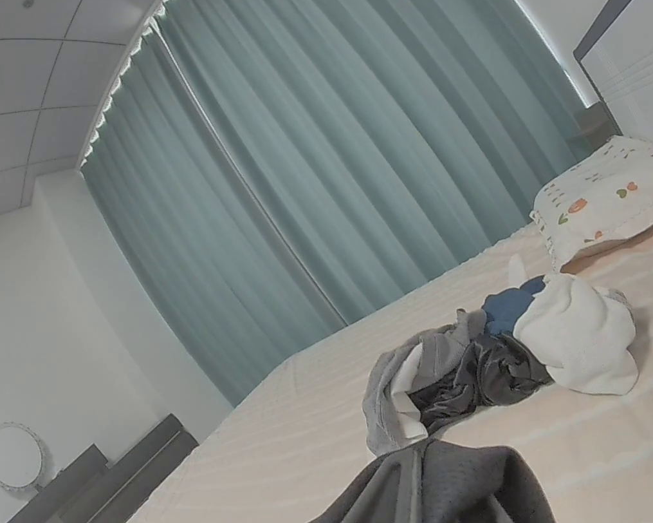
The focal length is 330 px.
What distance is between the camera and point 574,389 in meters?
0.30

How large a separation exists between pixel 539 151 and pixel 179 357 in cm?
310.3

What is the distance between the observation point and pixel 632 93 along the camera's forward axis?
58.2 cm

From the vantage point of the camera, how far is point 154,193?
252.0 centimetres

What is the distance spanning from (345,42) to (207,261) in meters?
1.71

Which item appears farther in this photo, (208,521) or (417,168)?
(417,168)

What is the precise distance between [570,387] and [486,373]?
110 mm

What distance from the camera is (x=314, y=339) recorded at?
2213 mm

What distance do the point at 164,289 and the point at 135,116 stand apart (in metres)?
1.39

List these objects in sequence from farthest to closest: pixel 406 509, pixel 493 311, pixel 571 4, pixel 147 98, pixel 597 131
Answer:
pixel 147 98, pixel 597 131, pixel 571 4, pixel 493 311, pixel 406 509

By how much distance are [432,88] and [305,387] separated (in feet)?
4.57

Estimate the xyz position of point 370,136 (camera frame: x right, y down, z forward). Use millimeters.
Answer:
(203, -625, 1623)

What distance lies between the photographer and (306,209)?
1.93m

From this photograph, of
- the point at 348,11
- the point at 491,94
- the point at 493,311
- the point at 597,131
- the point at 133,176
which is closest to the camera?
the point at 493,311

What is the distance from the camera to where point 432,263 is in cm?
167.7

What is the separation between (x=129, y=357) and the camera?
2.60m

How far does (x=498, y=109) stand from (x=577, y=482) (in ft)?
4.99

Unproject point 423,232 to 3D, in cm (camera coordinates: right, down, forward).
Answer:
(48.8, -15.3, 164.7)

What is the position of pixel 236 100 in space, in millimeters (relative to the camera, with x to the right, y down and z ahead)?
(-566, -943, 1927)

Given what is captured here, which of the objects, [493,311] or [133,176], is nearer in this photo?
[493,311]

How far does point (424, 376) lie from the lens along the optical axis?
453 millimetres

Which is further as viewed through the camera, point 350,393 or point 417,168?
point 417,168

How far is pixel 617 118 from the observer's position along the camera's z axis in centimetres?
77.3
